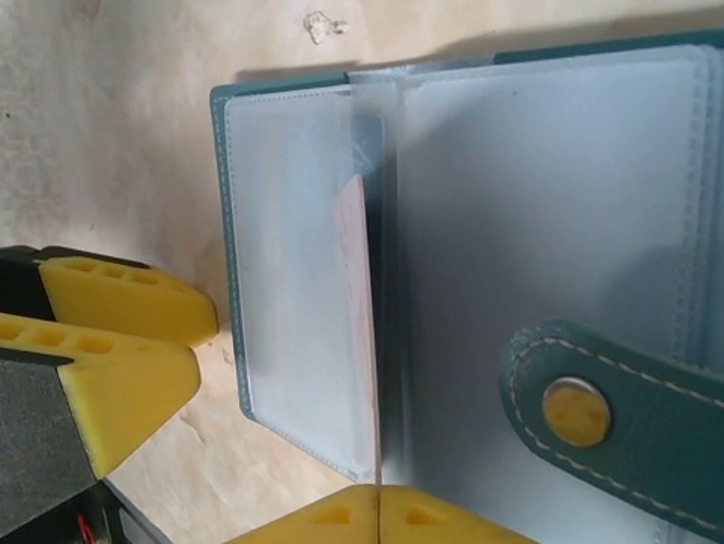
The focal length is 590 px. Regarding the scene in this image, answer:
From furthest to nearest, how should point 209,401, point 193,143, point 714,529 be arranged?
point 209,401
point 193,143
point 714,529

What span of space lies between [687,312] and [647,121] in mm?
26

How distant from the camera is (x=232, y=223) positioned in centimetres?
17.3

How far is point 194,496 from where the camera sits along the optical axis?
0.915 feet

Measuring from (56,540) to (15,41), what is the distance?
0.36 m

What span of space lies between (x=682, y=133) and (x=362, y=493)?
6.5 centimetres

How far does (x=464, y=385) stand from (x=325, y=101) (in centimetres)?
6.7

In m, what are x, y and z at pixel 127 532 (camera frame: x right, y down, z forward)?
(-0.164, 0.182, 0.408)

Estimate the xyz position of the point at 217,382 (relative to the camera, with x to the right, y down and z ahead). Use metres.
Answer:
(-0.056, 0.043, 0.231)

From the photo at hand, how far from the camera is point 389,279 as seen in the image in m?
0.12

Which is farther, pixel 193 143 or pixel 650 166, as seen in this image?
pixel 193 143

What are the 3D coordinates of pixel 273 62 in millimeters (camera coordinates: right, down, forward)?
(-24, -56, 160)

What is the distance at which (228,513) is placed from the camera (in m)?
0.25

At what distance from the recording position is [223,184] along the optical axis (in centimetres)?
17.3

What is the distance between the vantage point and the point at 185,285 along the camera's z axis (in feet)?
0.73

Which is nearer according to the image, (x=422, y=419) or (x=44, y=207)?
(x=422, y=419)

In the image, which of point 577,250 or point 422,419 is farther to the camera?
point 422,419

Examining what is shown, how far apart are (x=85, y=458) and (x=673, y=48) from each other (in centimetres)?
16.0

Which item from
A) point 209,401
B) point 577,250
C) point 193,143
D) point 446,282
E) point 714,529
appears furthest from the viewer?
point 209,401

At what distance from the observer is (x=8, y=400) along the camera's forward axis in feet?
0.49

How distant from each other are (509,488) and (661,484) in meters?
0.04

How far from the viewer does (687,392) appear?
0.221 ft

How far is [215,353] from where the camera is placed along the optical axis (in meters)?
0.23
